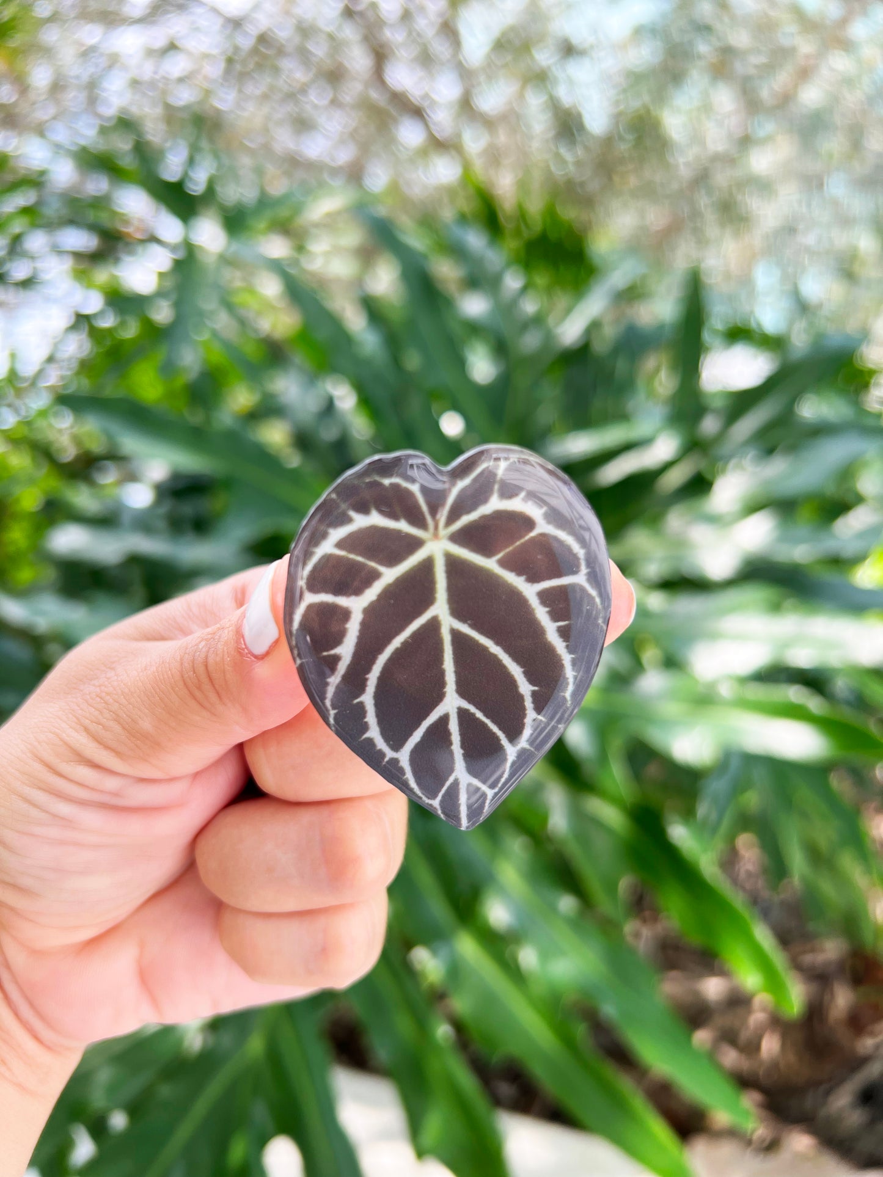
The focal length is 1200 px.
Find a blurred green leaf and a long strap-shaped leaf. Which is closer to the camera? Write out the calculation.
Blurred green leaf: at (195, 448), depth: about 83.7 cm
Long strap-shaped leaf: at (615, 990), depth: about 73.9 cm
Comparison: 73.9 < 83.7
Answer: long strap-shaped leaf
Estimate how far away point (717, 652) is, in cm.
76.8
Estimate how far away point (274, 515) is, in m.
0.847
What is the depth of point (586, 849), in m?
0.794
